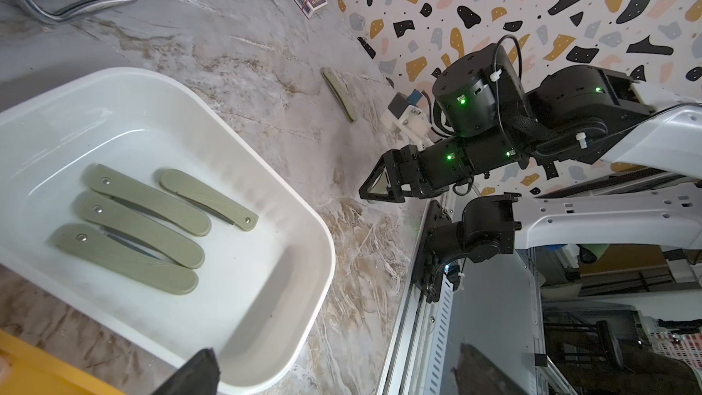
Q1. how much do i slide the jaws over and up or down so they're lined up on the briefcase handle located at (71, 0)
A1. Left: 249 millimeters, up: 144 millimeters.

Q2. Distance from the end of the fingers to the white tub located at (292, 252), please.
A2. Roughly 214 millimeters.

Q3. How far ahead of the fingertips, along the approach axis, is the briefcase handle located at (71, 0)?
A3. Roughly 240 millimeters.

